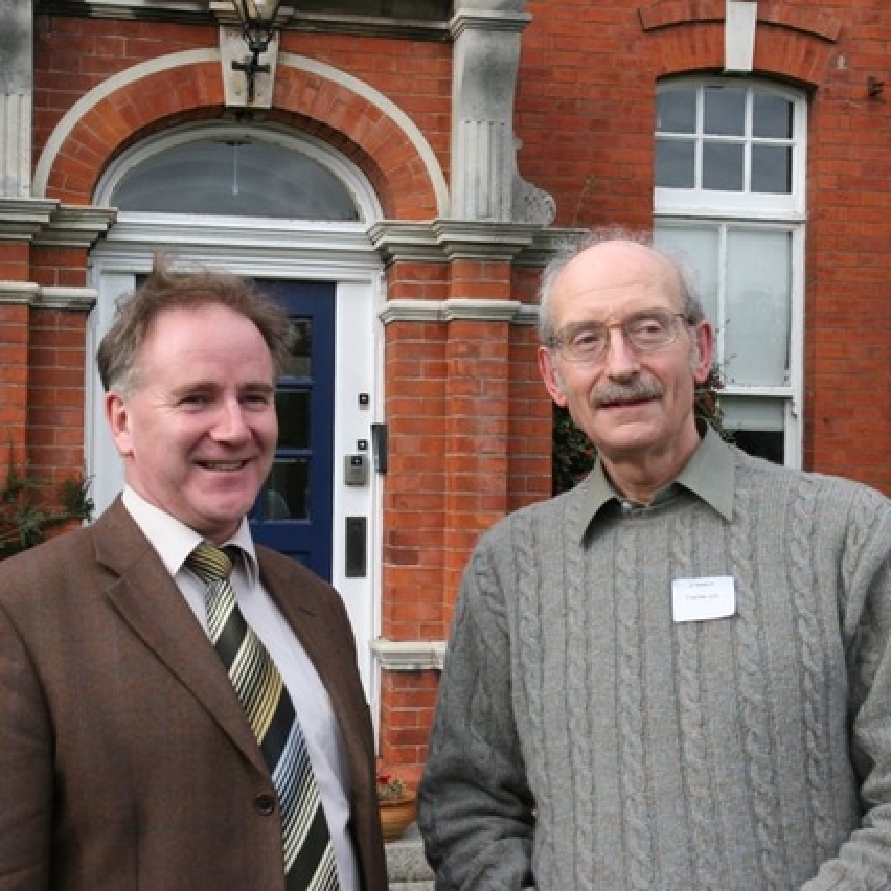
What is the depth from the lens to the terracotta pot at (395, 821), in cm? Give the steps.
Edge pixels: (397, 799), (397, 840)
True size parallel to the image plane ~ 16.7 cm
Size in the image = 840 - 799 = 41 px
Focal length ~ 1190 px
Depth = focal length * true size / size in the image = 1190 * 16.7 / 41 = 484.7 cm
